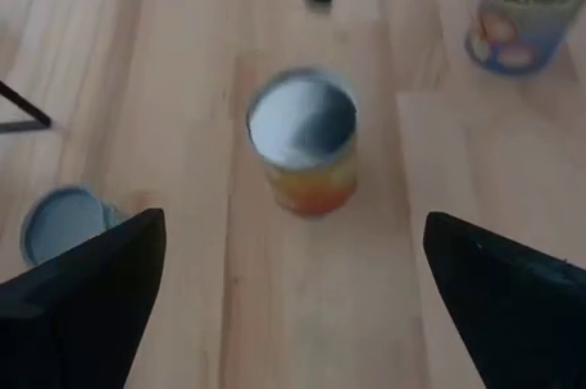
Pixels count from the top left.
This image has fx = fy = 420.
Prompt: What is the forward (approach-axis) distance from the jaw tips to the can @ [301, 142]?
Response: Roughly 13.3 cm ahead of the tips.

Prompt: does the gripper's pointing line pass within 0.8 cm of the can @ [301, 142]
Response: No.

